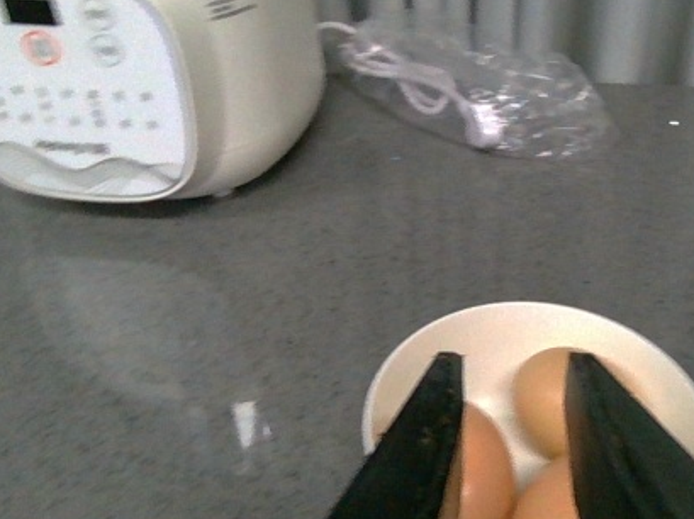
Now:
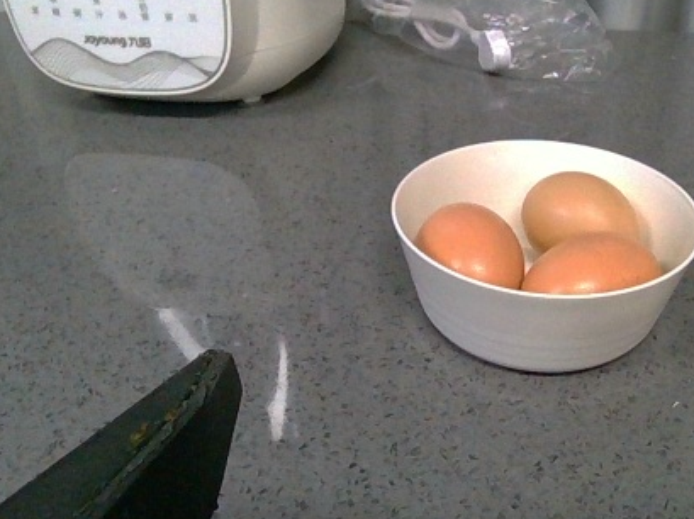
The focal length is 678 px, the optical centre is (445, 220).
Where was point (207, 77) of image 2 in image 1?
[172, 183]
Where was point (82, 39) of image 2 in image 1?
[32, 144]
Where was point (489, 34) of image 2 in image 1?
[479, 110]
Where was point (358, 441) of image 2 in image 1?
out of view
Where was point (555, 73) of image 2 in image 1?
[549, 152]
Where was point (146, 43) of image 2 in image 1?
[103, 149]
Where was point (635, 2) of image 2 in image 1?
[633, 54]
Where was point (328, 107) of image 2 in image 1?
[305, 201]
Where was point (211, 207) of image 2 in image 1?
[173, 354]
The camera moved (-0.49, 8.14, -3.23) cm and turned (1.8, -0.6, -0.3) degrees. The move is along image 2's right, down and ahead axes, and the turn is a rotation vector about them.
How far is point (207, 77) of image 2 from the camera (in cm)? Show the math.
Match in image 1: (172, 183)
Lens distortion: small
With the camera's turn undone = (172, 183) rotated by (-1.8, 0.6, 0.3) degrees = (181, 203)
Shift in y = 203 - 77 = 126 px
Pixels from centre = 203 - 220 = -17 px
Depth = (focal length × move down - pixels from centre × move ahead) / shift = (678 × 8.14 - (-17) × (-3.23)) / 126 = (5518.92 - 54.91) / 126 = 5464.01 / 126 = 43.4 cm
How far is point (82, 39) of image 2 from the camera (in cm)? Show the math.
Match in image 1: (32, 144)
Lens distortion: small
With the camera's turn undone = (32, 144) rotated by (-1.8, 0.6, 0.3) degrees = (43, 164)
Shift in y = 164 - 39 = 125 px
Pixels from centre = 164 - 220 = -56 px
Depth = (focal length × move down - pixels from centre × move ahead) / shift = (678 × 8.14 - (-56) × (-3.23)) / 125 = (5518.92 - 180.88) / 125 = 5338.04 / 125 = 42.7 cm
